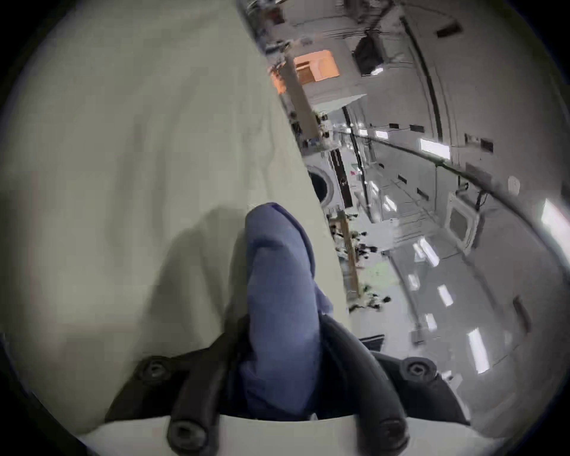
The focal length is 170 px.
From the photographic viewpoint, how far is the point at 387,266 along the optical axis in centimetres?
503.1

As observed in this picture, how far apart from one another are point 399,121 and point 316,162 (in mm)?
7919

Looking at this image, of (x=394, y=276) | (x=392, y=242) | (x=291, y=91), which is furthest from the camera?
(x=392, y=242)

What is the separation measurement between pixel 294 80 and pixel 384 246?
23.757 feet

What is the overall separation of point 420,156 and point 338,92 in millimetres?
3407

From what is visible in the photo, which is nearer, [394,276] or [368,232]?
[394,276]

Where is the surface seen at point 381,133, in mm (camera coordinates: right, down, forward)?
(3939, -3878, 5472)

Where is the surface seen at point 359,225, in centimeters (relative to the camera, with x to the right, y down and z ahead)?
(325.1, -12.9, 692.1)

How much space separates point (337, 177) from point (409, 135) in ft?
24.82

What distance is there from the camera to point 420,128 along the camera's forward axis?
4537mm

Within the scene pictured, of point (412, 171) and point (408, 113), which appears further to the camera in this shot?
point (412, 171)

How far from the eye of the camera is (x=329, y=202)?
152.6 cm

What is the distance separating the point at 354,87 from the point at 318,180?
5.60 meters

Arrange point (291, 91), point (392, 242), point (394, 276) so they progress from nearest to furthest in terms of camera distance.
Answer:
1. point (291, 91)
2. point (394, 276)
3. point (392, 242)

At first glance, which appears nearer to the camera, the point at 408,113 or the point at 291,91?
the point at 291,91

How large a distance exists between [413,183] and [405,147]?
363.6 cm

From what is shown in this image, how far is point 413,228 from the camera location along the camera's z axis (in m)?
5.93

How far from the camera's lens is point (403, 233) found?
6119 mm

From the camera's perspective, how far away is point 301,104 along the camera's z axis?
1.14 m

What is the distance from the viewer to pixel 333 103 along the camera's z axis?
5.05 metres

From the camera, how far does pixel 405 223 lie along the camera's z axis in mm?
5979

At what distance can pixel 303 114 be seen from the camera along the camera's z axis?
1210 millimetres

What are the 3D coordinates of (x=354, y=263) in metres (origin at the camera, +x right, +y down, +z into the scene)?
(0.819, 0.409, 1.859)
